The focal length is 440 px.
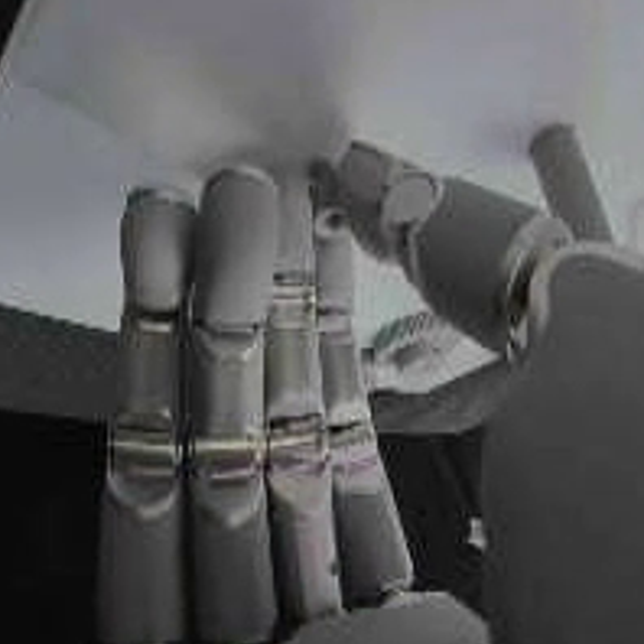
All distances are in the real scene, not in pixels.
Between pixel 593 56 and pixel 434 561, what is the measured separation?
4.650 ft

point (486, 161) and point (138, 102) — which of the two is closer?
point (138, 102)

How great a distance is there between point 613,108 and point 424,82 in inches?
3.04

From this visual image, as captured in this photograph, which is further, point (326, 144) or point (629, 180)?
point (629, 180)

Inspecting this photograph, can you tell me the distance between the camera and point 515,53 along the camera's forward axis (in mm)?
100

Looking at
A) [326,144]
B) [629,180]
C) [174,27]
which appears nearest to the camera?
[174,27]

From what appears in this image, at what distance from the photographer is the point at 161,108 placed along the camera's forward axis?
0.103 metres

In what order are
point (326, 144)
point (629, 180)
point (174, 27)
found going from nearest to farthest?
point (174, 27) → point (326, 144) → point (629, 180)

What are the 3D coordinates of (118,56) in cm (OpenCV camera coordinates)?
(-4.7, -4.7, 8.8)

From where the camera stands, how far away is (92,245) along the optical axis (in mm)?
148

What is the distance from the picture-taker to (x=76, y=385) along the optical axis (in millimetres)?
262

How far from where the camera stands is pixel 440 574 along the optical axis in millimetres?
1278

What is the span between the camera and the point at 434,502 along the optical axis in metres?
1.466

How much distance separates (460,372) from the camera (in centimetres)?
39.1

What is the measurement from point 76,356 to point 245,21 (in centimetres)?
19.7

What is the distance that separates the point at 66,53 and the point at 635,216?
0.246 m

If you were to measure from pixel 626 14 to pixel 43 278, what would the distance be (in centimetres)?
21.1

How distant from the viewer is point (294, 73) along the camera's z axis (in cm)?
10.0

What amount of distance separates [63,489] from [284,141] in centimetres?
29.8

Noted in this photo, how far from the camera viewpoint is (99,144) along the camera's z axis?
0.364ft

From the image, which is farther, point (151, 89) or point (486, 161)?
point (486, 161)

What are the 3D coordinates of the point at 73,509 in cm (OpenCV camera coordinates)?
(-19.2, 10.8, 29.6)

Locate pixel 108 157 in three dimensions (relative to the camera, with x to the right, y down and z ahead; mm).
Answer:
(-61, -37, 115)
